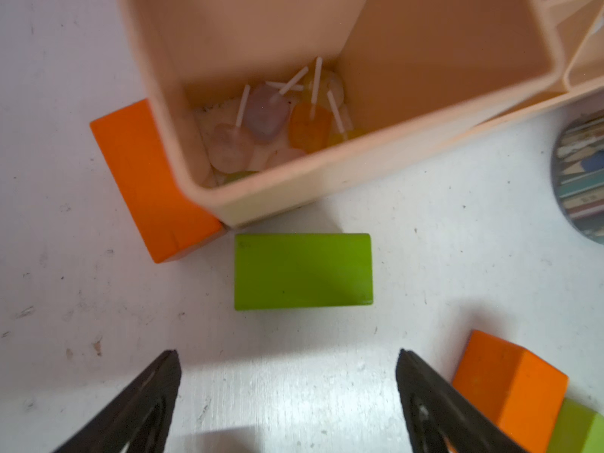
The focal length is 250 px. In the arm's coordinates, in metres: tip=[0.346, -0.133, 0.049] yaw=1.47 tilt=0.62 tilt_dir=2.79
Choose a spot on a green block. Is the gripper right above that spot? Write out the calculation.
Green block: pixel (303, 270)
Going straight down, the gripper lands at: (272, 336)
Gap right in the image: about 0.010 m
Gap up in the image: about 0.033 m
Image right, in the arm's axes = (cos(yaw), sin(yaw)) = (cos(1.47), sin(1.47)) = (0.101, 0.995)
Image up, in the arm's axes = (-sin(yaw), cos(yaw)) = (-0.995, 0.101)
Move = gap right * image right + gap up * image up = 0.010 * (0.101, 0.995) + 0.033 * (-0.995, 0.101) = (-0.032, 0.013) m
Goal = tip + move = (0.346, -0.133) + (-0.032, 0.013) = (0.314, -0.120) m
Distance to move = sqrt((-0.032)^2 + 0.013^2) = 0.035 m
Lined up (within 0.02 m)? 0.035 >= 0.02, so no
